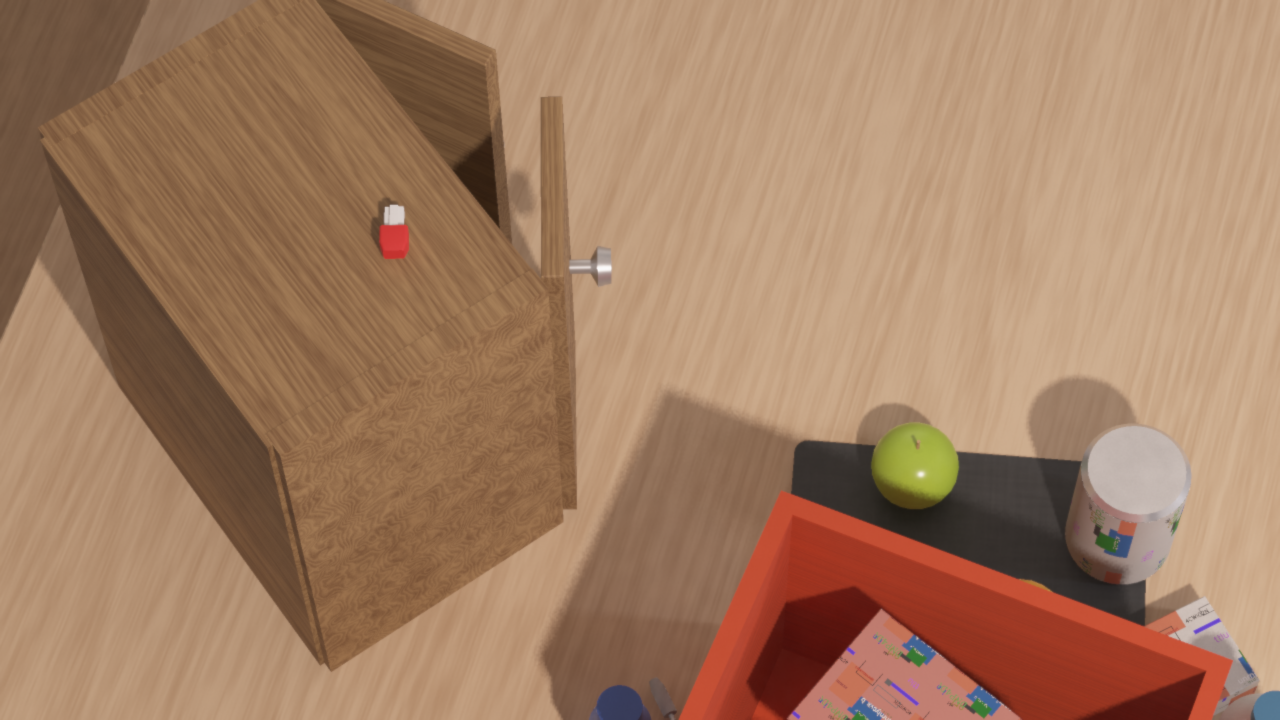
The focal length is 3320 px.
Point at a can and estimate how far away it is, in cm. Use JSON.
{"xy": [1127, 503], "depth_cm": 221.5}
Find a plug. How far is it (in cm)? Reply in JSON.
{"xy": [394, 234], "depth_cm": 203.9}
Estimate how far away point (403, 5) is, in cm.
254.0
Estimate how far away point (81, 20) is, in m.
3.291
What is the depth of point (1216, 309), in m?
2.411
